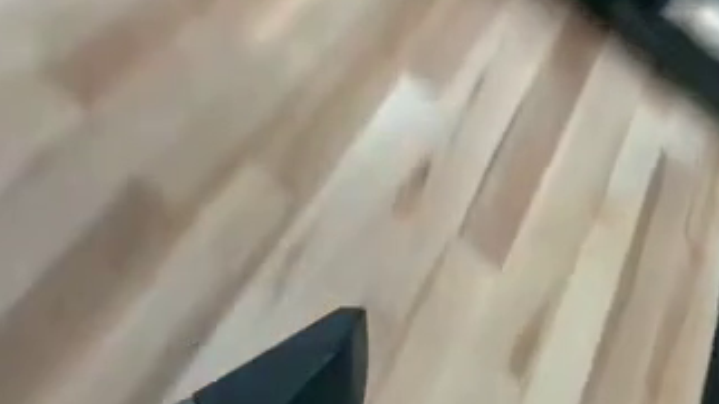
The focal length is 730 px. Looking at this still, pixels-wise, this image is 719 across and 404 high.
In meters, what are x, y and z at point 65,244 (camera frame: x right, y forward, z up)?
(-0.149, 0.408, -0.022)

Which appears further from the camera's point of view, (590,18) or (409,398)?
(590,18)

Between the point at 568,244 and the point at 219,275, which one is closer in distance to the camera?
the point at 219,275

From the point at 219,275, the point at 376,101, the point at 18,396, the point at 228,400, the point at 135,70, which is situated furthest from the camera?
the point at 376,101

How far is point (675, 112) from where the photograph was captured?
2.127 ft

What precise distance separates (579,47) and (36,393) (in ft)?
1.636

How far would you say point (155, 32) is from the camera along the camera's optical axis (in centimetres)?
48.8

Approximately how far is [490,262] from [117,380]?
0.793ft

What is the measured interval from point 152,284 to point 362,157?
0.526 ft

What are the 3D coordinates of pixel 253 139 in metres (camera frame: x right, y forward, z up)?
(-0.064, 0.477, 0.039)

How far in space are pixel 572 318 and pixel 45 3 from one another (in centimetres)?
39.1

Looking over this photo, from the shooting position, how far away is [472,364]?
0.453 metres

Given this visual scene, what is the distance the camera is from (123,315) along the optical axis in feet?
1.313

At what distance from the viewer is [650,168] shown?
1.971 feet

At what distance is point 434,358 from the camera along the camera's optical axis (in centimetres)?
44.6

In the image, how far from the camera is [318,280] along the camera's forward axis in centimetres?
44.6

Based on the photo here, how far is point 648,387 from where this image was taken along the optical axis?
490 millimetres

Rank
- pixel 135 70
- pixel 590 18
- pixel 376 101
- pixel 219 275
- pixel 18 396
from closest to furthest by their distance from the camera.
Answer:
pixel 18 396 < pixel 219 275 < pixel 135 70 < pixel 376 101 < pixel 590 18

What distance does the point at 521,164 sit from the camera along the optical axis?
0.547 m

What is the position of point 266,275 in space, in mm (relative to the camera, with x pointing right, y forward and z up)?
(-51, 436, -43)

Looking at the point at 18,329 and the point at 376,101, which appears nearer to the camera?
the point at 18,329

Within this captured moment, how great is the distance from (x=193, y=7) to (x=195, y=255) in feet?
0.588

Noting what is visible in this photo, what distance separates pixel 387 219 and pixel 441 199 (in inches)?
1.84
